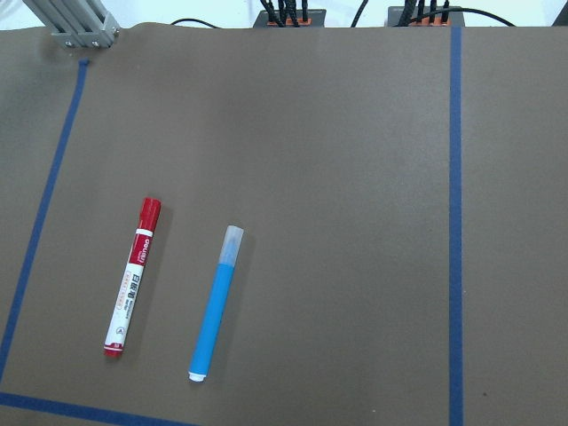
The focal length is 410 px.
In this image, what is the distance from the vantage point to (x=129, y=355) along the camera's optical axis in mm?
359

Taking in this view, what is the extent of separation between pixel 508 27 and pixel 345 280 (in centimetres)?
30.3

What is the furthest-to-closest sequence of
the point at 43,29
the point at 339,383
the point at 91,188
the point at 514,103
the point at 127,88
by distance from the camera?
1. the point at 43,29
2. the point at 127,88
3. the point at 91,188
4. the point at 514,103
5. the point at 339,383

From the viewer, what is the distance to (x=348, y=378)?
0.329 meters

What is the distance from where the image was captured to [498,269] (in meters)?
0.339

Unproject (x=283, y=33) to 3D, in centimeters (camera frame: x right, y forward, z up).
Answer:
(-0.1, 44.4, 19.3)

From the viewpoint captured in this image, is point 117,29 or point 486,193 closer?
point 486,193

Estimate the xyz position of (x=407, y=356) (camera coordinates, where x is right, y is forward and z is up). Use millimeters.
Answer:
(99, 328, -116)

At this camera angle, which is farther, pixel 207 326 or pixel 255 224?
pixel 255 224

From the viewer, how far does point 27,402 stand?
35.8 cm

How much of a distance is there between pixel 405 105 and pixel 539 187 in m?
0.139

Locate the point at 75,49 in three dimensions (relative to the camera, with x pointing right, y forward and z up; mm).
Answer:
(-241, 472, 188)

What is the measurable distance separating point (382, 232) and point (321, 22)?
319 millimetres

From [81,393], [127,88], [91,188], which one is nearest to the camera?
[81,393]

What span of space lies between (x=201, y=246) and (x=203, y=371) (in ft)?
0.359

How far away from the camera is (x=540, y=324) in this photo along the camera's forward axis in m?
0.321

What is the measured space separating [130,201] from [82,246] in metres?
0.063

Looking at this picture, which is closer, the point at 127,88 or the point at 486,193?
the point at 486,193

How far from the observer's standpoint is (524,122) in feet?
1.231

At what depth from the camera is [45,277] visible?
39.3cm

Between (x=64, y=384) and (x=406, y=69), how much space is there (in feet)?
1.424

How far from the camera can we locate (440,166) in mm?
373

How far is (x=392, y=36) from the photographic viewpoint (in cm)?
42.4
